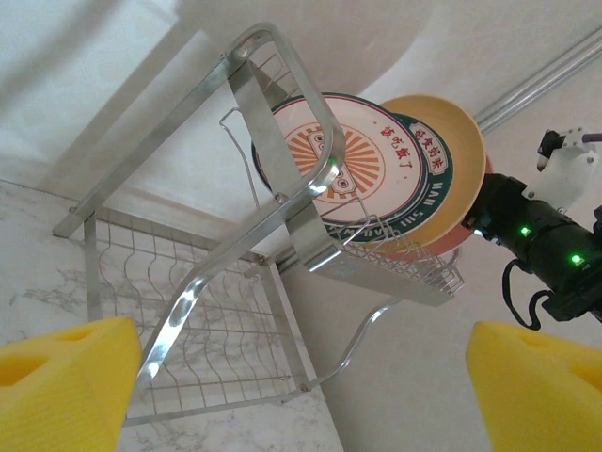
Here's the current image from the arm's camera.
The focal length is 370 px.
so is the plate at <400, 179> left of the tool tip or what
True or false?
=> False.
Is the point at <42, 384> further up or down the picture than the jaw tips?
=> Down.
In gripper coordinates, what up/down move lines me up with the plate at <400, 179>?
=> 7.4 cm down.
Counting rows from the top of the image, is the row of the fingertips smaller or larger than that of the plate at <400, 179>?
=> Larger.
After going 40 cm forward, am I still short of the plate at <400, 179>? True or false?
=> False.
